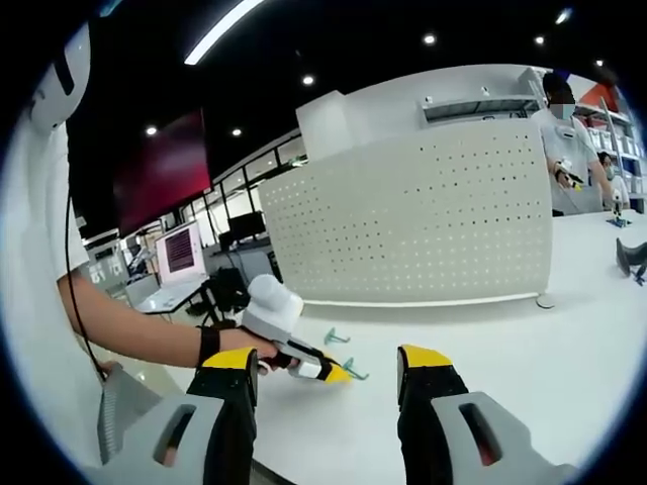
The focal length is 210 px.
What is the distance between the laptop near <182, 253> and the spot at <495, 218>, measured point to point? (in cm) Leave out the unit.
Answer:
103.9
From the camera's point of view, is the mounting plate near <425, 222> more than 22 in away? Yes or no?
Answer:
no
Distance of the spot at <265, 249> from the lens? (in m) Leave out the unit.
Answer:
2.250
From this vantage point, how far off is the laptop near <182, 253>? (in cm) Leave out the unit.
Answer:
75.8
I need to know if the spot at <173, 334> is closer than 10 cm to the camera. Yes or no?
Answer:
no
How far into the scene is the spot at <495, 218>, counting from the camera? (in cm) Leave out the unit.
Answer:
31.3
